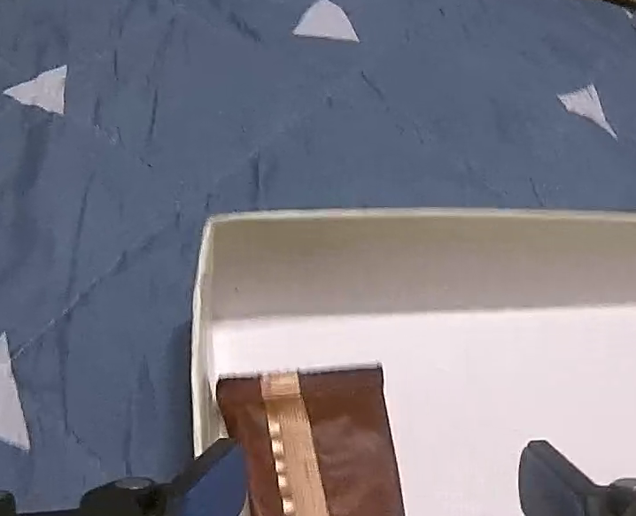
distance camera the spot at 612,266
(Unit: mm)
251 mm
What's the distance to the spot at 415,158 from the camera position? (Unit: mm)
305 mm
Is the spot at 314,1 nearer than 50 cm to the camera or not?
yes
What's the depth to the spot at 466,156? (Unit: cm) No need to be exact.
31 cm
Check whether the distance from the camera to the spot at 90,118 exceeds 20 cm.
yes
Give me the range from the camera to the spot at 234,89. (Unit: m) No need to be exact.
0.32 m
